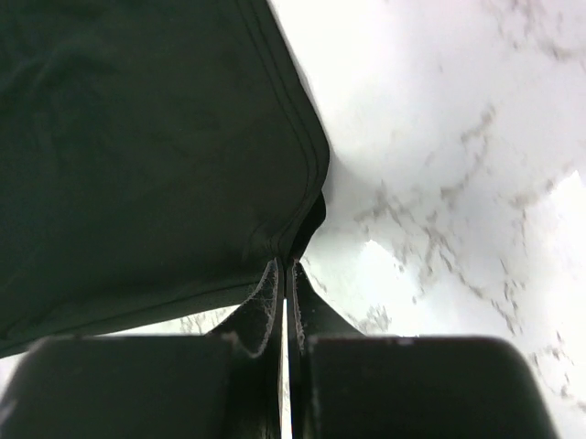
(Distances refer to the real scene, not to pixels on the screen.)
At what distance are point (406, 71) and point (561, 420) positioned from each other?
15.9 centimetres

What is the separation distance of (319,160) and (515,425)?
0.159 meters

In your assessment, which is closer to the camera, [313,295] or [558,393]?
[313,295]

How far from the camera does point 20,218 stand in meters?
0.274

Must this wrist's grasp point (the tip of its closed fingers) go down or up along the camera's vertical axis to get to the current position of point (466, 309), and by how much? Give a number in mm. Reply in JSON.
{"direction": "down", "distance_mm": 19}

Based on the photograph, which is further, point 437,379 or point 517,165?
point 517,165

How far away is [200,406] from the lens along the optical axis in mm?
30

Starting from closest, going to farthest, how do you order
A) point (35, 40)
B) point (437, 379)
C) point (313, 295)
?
1. point (437, 379)
2. point (313, 295)
3. point (35, 40)

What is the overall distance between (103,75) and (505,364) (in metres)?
0.259

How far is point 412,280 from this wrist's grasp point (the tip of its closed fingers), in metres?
0.063

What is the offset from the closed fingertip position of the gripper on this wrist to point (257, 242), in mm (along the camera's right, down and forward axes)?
(-17, -8, 57)

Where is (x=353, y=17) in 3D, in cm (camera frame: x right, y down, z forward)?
(2.8, -9.1, 16.0)

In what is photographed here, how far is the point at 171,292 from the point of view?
9.53 inches

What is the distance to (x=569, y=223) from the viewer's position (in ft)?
0.435

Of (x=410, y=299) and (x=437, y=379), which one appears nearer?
(x=437, y=379)

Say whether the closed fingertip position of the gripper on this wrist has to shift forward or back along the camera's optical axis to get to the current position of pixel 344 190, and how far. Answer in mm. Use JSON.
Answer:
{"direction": "forward", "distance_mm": 30}

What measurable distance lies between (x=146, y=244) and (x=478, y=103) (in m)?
0.206

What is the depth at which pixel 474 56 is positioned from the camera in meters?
0.138

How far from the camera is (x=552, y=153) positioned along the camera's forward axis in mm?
131

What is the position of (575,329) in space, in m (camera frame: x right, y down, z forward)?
(0.111, 0.043, 0.138)

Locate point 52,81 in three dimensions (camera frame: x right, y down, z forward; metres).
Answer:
(-0.163, -0.095, 0.241)

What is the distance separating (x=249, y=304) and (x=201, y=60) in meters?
0.154

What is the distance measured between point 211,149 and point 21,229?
0.185 metres

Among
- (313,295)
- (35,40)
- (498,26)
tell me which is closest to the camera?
(313,295)

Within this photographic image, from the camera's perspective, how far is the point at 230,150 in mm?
200

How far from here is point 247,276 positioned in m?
0.215

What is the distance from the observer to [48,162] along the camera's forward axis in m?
0.256
